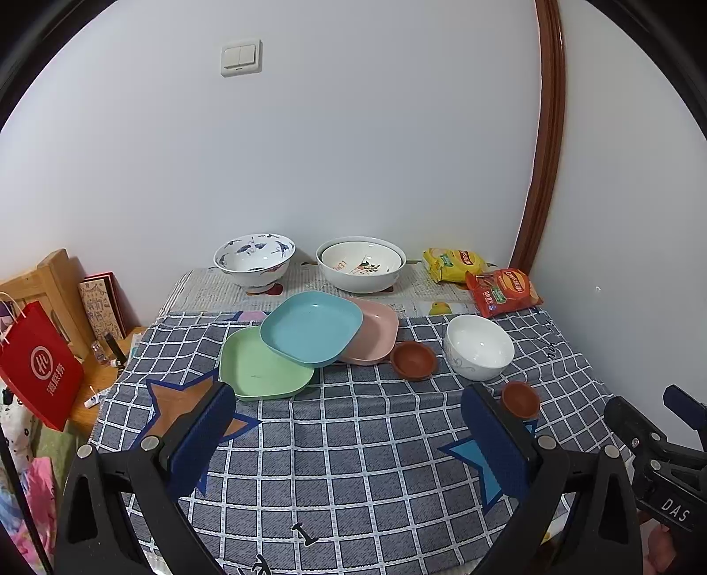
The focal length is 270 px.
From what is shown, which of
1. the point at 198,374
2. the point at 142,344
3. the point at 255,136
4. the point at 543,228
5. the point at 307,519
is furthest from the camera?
the point at 543,228

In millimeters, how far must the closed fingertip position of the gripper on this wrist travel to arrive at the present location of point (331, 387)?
272

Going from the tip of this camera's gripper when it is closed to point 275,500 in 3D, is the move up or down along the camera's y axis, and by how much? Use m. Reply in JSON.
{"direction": "down", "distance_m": 0.183}

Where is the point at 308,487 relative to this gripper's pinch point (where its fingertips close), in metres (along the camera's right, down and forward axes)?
(-0.046, 0.172, 0.131)

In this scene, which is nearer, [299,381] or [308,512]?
[308,512]

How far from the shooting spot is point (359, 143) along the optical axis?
54.1 centimetres

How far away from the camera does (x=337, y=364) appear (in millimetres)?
422

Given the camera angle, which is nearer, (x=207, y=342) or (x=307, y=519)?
(x=307, y=519)

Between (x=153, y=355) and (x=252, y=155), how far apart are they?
0.47 meters

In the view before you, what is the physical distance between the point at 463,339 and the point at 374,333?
157 mm

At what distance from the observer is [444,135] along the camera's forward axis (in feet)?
1.77

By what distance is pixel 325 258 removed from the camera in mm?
609

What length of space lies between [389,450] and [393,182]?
0.57 meters

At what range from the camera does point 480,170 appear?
1.969ft

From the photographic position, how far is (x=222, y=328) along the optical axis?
0.46 m

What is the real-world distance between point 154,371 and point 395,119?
2.317 ft

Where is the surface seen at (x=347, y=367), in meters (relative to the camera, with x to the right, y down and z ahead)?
(-0.003, 0.093, 0.417)

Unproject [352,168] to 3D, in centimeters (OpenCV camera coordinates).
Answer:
(0.7, -32.3, 57.4)

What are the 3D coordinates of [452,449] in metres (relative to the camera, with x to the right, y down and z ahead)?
(0.135, 0.186, 0.304)

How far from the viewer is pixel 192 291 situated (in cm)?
55.9

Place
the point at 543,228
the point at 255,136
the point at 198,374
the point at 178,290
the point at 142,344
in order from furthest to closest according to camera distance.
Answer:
the point at 543,228, the point at 178,290, the point at 255,136, the point at 142,344, the point at 198,374

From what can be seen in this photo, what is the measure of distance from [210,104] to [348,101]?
0.32 meters

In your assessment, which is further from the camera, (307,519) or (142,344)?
(142,344)

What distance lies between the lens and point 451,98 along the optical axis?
1.580 feet

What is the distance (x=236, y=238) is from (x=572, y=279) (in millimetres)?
906

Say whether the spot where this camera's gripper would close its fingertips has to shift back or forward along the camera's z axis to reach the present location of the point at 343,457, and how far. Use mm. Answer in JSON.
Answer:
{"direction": "forward", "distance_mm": 167}

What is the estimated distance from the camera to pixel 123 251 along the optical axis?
571mm
